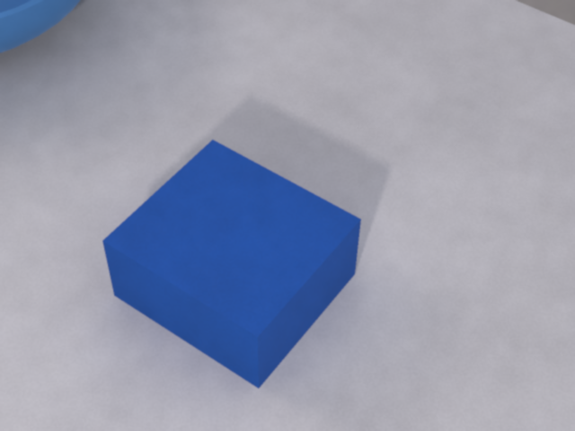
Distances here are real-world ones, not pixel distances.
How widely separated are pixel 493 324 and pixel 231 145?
12.2 cm

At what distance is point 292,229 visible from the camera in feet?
1.001

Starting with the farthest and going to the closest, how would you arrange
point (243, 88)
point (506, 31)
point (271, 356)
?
point (506, 31) > point (243, 88) > point (271, 356)

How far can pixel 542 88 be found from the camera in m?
0.394

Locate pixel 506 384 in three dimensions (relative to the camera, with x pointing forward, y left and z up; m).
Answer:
(0.303, -0.069, -0.053)

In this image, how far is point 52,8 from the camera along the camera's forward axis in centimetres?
37.0

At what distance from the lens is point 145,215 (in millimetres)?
308

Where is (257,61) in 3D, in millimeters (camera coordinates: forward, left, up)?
(402, 13, 64)

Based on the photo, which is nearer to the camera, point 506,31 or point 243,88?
point 243,88

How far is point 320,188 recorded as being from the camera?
1.170 ft

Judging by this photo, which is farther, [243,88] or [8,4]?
[8,4]

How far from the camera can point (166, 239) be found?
0.302 m

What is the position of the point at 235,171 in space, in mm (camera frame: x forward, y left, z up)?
(321, 17, 15)

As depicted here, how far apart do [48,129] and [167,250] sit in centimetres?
10.4

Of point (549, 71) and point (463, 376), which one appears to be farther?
point (549, 71)

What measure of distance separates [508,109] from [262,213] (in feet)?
0.425

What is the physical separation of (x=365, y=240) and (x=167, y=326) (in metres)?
0.077

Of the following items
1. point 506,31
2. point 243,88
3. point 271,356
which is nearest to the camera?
point 271,356

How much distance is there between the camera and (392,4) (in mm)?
428

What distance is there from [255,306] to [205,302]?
0.050 feet

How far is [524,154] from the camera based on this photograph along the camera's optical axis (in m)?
0.369

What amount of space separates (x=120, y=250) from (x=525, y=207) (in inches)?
5.87

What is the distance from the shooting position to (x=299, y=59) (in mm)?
403
